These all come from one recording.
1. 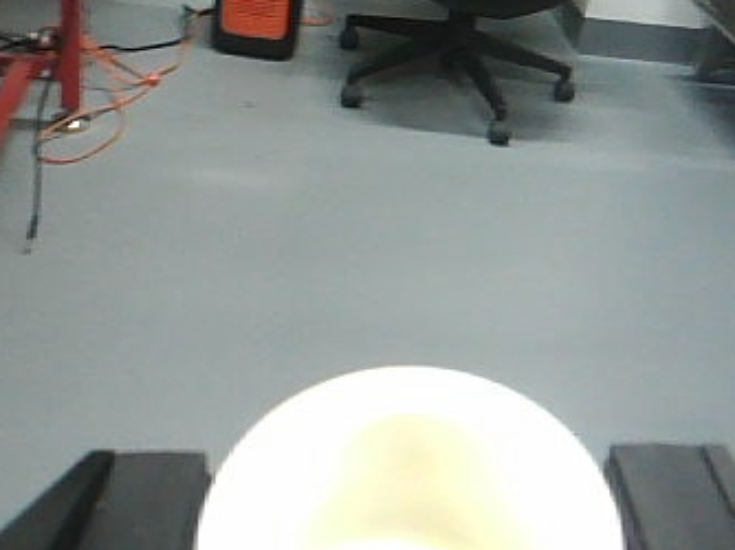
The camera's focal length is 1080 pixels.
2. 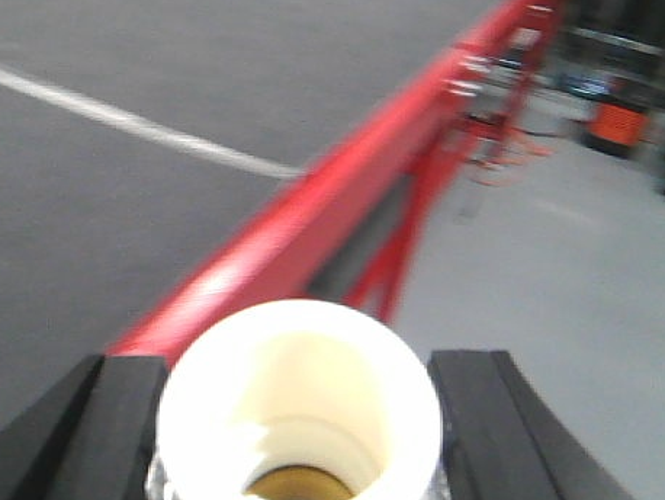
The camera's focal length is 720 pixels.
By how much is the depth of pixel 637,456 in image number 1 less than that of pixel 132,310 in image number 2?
0.37 m

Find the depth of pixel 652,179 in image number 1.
2.53 m

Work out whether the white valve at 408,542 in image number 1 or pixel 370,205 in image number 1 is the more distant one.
pixel 370,205 in image number 1

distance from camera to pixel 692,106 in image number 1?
2.93 m

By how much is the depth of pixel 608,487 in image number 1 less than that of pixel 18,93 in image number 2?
0.63 m

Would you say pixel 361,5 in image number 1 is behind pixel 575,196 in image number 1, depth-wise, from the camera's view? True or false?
true

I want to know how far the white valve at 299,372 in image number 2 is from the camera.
0.12 m

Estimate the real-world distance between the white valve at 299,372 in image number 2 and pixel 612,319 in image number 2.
2.44 m

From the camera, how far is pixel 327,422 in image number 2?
0.12 m

